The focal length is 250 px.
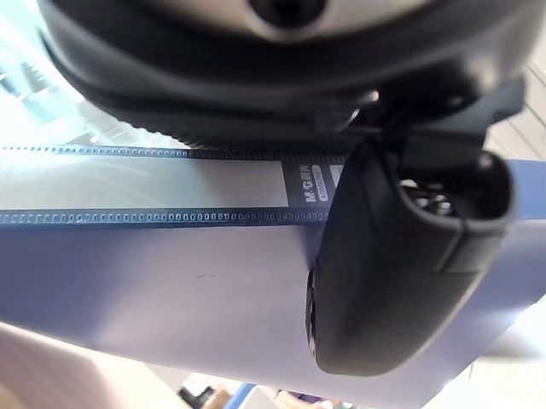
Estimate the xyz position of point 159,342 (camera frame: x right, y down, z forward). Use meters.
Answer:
(-0.064, 0.066, 0.132)

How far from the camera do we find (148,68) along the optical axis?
4.1cm

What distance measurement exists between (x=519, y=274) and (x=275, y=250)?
0.395ft

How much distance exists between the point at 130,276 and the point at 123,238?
0.020 m

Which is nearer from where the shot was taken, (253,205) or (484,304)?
(253,205)

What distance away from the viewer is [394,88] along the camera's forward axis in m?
0.043

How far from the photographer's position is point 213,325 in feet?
0.408

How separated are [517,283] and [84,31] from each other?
0.589ft

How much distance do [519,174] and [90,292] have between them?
190 mm

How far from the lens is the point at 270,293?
0.364 ft

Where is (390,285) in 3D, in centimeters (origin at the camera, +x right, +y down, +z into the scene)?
(2.2, 1.4, 5.2)

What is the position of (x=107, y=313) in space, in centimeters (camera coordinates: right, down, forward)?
(-7.8, 4.2, 11.1)

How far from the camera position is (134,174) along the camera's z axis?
9.3 cm

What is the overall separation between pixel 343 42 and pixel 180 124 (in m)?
0.035

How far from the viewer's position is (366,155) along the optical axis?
2.05 inches

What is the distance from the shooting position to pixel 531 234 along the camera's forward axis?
0.106 meters

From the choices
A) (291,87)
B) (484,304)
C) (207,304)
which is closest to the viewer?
(291,87)

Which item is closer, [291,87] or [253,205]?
[291,87]

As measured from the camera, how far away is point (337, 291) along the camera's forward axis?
0.066 meters

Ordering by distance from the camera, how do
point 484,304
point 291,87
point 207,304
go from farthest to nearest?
point 484,304 > point 207,304 > point 291,87

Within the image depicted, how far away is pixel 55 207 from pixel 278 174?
3.03 inches

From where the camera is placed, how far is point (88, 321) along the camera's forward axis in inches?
4.49

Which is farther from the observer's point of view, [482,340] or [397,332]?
[482,340]
